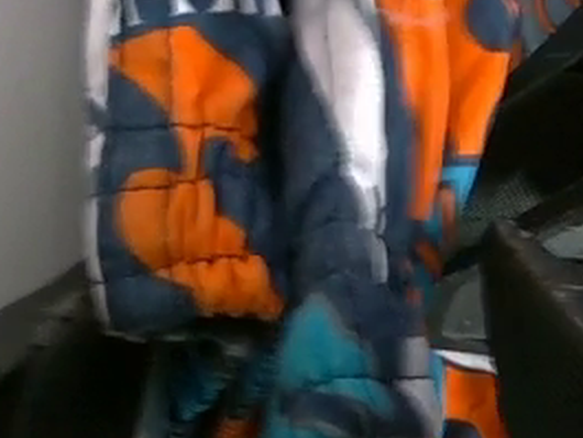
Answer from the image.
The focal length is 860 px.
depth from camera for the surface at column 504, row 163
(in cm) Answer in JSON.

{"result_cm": 17.5}

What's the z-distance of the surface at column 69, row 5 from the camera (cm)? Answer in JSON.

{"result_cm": 14.4}

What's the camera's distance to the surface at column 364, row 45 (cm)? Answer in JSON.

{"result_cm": 11.2}

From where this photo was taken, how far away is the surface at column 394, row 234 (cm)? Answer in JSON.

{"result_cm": 11.4}

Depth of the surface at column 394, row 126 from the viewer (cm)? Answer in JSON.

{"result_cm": 11.4}

